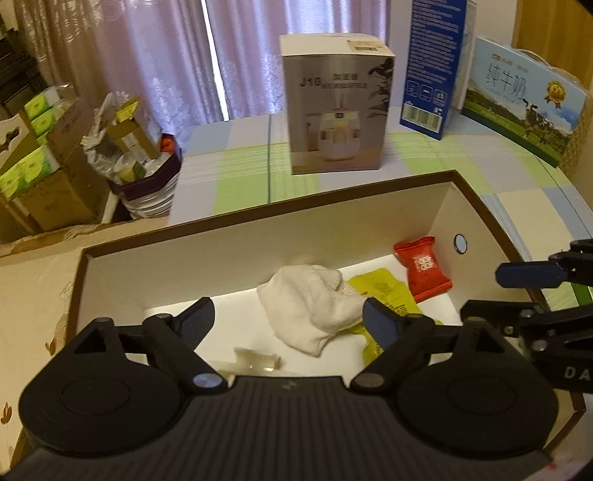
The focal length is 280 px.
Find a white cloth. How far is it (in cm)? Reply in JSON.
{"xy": [307, 303], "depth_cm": 21.1}
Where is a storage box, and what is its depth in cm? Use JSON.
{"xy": [336, 76], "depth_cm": 26.7}
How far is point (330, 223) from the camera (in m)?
0.220
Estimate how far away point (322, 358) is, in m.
0.228
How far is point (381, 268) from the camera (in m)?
0.278
